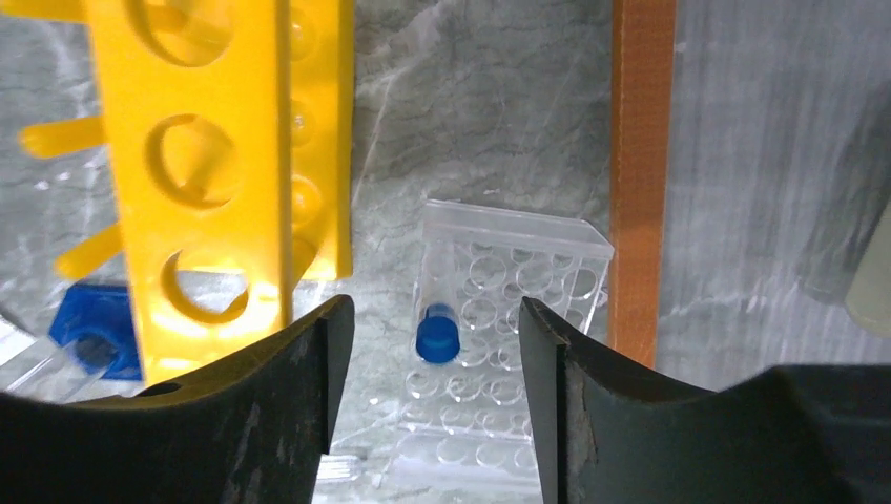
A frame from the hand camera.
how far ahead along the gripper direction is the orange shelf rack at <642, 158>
5.9 centimetres
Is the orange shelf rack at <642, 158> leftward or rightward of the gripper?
Right
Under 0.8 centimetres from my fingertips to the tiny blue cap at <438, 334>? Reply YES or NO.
NO
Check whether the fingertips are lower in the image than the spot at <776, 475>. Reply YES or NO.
NO
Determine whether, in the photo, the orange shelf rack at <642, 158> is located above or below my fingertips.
Above
